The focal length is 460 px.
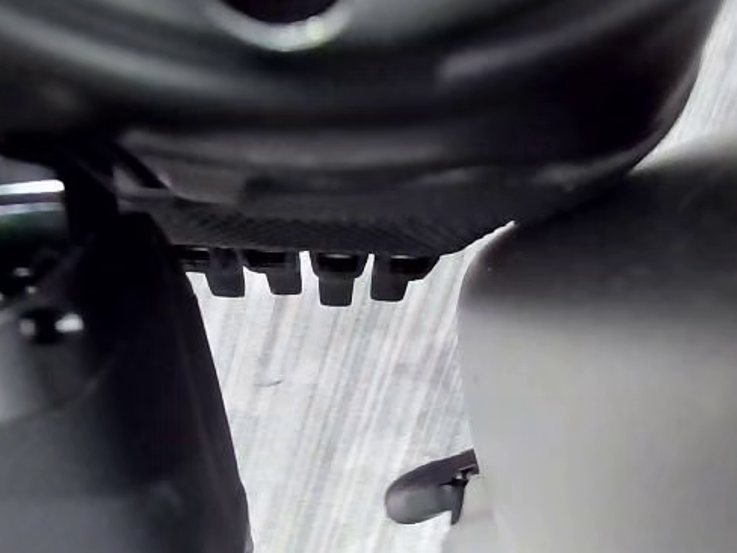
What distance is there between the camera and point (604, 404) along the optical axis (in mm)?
63

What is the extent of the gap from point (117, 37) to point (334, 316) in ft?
1.772

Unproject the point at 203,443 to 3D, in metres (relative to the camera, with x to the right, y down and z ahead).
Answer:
(-0.026, 0.026, 0.068)

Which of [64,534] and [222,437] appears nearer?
[64,534]

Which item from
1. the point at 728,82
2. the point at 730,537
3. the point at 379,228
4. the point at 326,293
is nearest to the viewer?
the point at 730,537

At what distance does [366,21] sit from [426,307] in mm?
537

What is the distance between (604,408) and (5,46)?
8.0cm

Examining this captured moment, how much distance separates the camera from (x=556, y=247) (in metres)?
0.075

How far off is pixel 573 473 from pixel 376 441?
1.859 ft

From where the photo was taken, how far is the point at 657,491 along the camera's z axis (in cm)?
5.6

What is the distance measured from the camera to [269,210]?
0.216 feet

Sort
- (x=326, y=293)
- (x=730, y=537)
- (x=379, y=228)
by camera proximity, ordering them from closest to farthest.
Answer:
(x=730, y=537) < (x=379, y=228) < (x=326, y=293)

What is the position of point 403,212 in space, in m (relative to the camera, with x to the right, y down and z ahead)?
(0.005, -0.009, 0.068)

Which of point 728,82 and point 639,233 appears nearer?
point 639,233

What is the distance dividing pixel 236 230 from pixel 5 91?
3.3cm

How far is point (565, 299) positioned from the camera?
0.071 meters

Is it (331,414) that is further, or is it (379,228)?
(331,414)

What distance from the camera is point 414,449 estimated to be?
59.9 centimetres

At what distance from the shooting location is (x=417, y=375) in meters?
0.588

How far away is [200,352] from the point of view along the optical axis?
0.070m

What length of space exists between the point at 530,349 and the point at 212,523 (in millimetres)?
59

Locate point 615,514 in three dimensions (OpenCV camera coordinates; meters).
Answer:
(0.034, 0.032, 0.061)

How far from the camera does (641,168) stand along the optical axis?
0.227 ft
